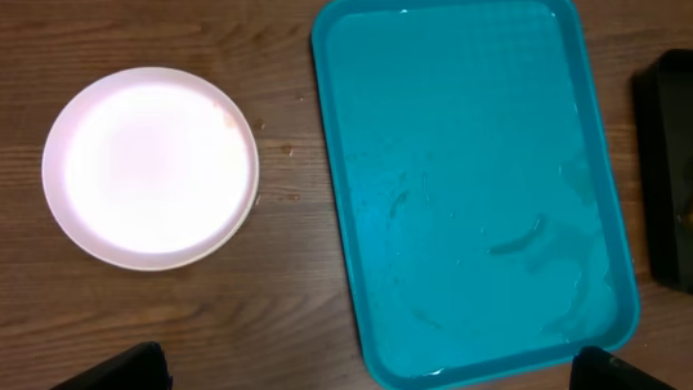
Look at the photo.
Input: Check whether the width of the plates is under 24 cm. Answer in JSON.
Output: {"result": true}
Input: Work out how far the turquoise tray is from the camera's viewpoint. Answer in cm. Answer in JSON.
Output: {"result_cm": 44.8}
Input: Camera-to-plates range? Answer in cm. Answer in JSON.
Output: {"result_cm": 39.4}
